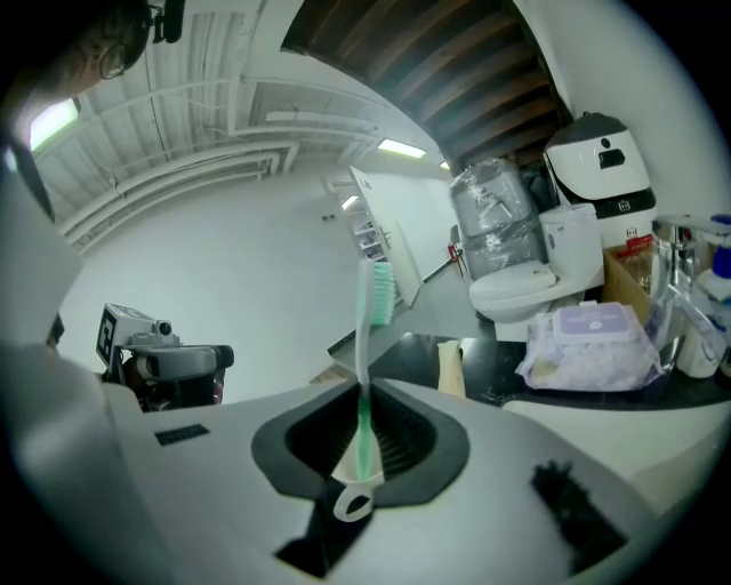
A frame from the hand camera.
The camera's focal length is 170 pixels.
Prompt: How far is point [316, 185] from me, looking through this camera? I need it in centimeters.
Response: 202.7

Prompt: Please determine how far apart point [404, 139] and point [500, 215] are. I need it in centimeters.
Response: 275.3

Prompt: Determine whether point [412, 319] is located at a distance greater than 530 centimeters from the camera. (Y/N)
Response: N.

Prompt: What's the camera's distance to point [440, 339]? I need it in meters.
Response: 0.365

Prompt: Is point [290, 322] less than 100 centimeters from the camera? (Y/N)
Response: N.

